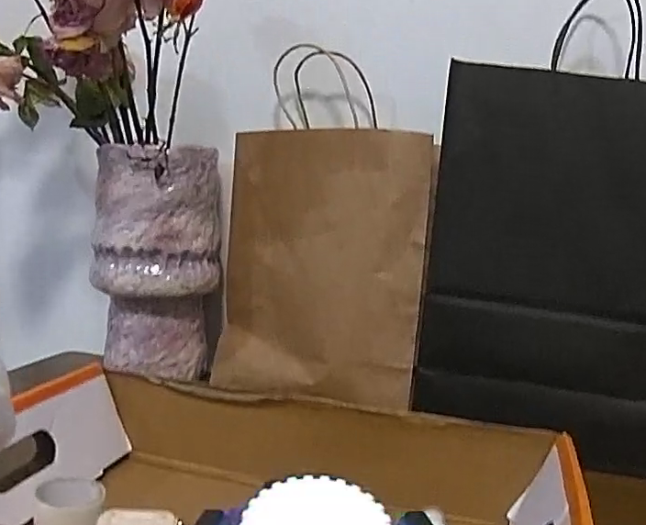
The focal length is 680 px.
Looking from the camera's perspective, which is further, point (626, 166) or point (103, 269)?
point (103, 269)

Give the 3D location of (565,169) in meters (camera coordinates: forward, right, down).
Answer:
(0.534, 0.198, -0.081)

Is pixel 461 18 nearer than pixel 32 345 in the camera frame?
Yes

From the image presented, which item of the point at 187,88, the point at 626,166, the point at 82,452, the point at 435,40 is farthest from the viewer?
the point at 187,88

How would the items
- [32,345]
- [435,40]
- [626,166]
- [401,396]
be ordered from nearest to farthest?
1. [626,166]
2. [401,396]
3. [435,40]
4. [32,345]

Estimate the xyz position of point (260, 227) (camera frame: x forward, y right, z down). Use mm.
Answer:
(686, -63, -36)

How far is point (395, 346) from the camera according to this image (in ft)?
2.033

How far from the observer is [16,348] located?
2.841 ft

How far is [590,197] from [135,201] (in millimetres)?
411

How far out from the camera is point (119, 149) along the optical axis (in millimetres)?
636

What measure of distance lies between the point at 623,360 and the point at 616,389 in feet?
0.084

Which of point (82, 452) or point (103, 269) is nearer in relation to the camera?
point (82, 452)

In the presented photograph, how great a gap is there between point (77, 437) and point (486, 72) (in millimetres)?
431

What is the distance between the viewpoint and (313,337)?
64.7 centimetres

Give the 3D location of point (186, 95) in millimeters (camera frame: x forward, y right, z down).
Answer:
(753, -153, -193)

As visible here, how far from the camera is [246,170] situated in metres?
0.699

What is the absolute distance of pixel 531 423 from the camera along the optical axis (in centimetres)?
54.6

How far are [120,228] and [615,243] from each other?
1.475 feet

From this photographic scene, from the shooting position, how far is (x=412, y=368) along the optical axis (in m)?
0.614

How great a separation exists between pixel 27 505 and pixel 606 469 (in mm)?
453

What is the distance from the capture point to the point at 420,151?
0.629 m

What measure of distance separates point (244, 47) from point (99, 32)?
204 millimetres

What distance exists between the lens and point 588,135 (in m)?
0.526
